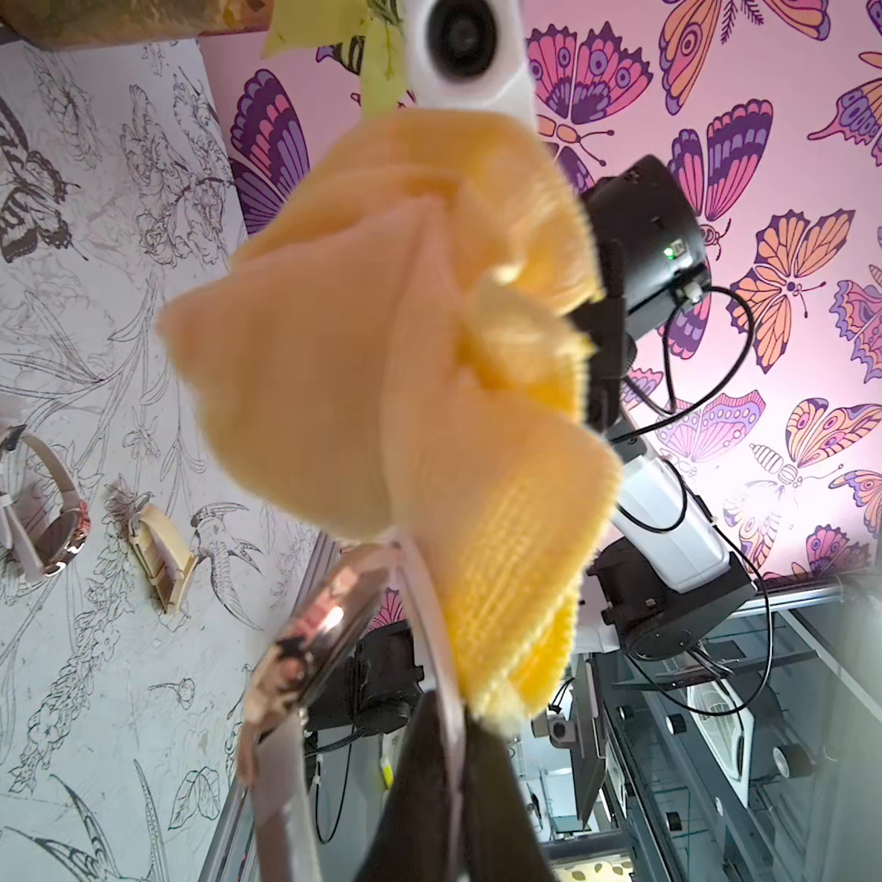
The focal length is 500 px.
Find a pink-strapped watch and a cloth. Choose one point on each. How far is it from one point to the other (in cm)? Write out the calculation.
Pink-strapped watch: pixel (47, 553), depth ≈ 24.4 cm
Cloth: pixel (379, 355), depth ≈ 9.5 cm
Difference in the image plane ≈ 19.7 cm
Depth difference = 24.4 - 9.5 = 14.9 cm
Total distance = √(difference in the image plane² + depth difference²) = √(19.7² + 14.9²) = 24.7 cm
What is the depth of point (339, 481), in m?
0.101
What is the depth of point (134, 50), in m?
0.414
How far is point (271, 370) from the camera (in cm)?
9.8
